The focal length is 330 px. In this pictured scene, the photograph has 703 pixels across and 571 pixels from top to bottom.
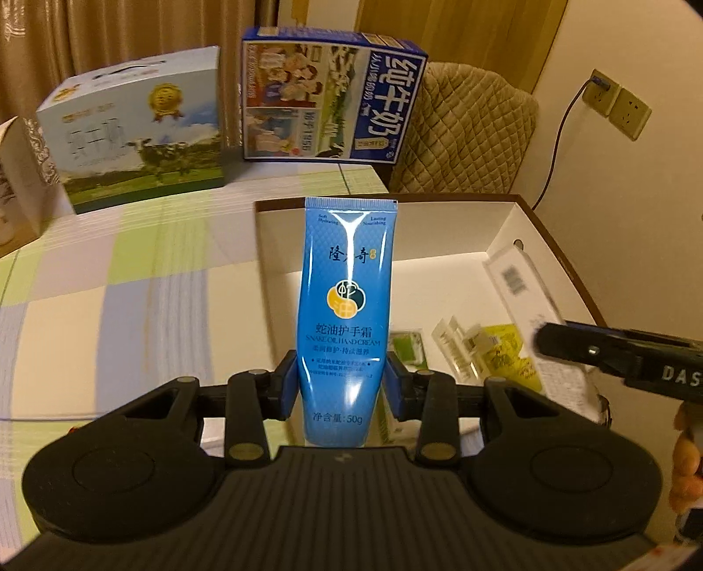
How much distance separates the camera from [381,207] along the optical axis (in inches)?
5.91

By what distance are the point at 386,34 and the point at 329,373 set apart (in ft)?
1.881

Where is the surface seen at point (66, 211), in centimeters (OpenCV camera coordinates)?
(-47.4, -11.7, 40.1)

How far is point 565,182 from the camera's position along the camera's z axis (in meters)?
0.638

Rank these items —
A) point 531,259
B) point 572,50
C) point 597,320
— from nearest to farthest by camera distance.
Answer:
1. point 597,320
2. point 531,259
3. point 572,50

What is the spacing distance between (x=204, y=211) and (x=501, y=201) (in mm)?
415

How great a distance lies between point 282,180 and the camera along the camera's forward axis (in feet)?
1.666

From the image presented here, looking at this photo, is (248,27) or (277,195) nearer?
(277,195)

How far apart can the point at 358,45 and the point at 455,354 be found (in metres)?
0.436

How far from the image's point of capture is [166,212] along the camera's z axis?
1.417 ft

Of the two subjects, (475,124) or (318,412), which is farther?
(475,124)

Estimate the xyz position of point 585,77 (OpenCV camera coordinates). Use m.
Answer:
(0.550, -0.458, 0.482)

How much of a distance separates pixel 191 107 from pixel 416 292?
0.383m

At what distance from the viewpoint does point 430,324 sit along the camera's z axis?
1.262ft

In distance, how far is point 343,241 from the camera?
0.490 ft

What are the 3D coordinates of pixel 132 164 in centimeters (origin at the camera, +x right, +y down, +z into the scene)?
(-30.7, -16.7, 38.5)

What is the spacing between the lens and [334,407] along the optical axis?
0.137 metres

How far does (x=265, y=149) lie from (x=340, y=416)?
0.486 meters

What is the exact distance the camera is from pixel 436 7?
425 millimetres

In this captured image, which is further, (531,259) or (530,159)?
(530,159)

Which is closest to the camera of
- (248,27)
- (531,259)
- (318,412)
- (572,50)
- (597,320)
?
(318,412)

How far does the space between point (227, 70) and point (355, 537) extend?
135.9 centimetres

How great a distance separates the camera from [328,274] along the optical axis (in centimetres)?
14.8
